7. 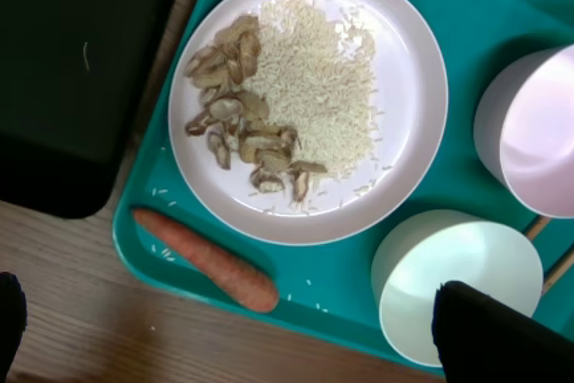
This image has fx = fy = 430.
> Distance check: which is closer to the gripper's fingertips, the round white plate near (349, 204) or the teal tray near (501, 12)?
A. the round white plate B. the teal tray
A. the round white plate
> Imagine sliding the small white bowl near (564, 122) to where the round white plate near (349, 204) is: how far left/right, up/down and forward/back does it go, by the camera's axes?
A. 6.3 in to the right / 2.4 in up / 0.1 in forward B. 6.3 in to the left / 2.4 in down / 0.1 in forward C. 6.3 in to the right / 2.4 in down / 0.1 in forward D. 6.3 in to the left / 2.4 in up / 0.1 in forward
B. 6.3 in to the left / 2.4 in down / 0.1 in forward
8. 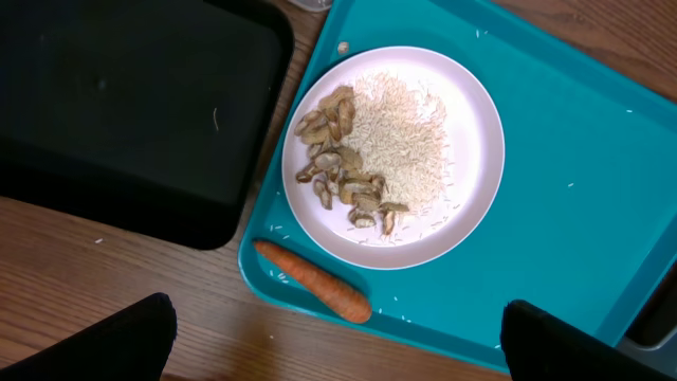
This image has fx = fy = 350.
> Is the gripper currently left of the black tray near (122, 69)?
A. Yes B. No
B. No
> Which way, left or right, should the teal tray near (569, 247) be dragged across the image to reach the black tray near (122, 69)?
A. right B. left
B. left
